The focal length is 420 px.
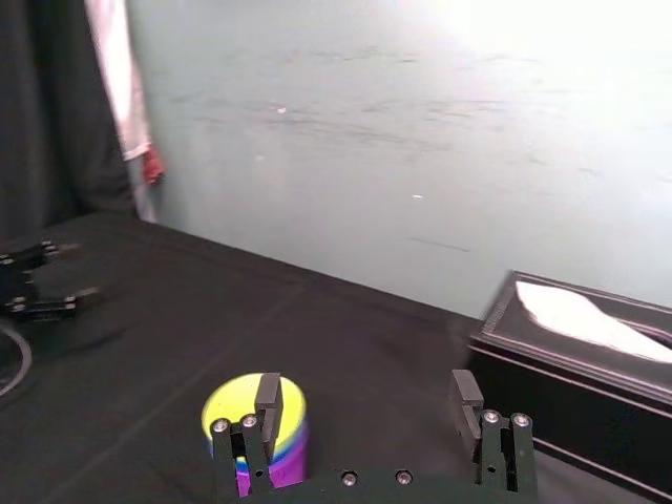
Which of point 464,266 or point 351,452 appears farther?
point 464,266

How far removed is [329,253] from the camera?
960 millimetres

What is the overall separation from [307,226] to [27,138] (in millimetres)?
584

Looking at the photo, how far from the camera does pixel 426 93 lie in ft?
2.244

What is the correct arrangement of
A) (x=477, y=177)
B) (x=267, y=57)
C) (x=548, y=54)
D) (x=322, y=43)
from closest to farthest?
(x=548, y=54), (x=477, y=177), (x=322, y=43), (x=267, y=57)

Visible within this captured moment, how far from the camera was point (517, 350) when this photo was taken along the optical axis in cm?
32.1

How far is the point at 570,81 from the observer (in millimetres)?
565

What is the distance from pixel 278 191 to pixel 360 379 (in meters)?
0.633

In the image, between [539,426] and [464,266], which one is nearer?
[539,426]

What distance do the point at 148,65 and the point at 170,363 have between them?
907mm

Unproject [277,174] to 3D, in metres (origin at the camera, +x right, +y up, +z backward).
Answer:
(-0.144, 0.193, -0.952)

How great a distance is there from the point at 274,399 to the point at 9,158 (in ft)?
3.013

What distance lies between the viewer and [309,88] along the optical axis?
810 mm

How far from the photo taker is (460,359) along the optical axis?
448 mm

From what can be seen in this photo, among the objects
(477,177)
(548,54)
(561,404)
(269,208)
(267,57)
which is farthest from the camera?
(269,208)

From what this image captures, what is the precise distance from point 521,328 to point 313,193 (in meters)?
0.639

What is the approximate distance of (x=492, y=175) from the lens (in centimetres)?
67.6

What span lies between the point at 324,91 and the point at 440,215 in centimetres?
32.4

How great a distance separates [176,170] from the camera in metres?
1.168

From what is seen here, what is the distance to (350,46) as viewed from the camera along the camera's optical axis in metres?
0.726

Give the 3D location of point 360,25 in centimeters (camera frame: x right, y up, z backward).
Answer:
(3.5, 39.8, -70.1)

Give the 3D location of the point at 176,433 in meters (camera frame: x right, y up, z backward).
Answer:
(-0.151, -0.162, -0.380)

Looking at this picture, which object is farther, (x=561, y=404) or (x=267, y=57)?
(x=267, y=57)
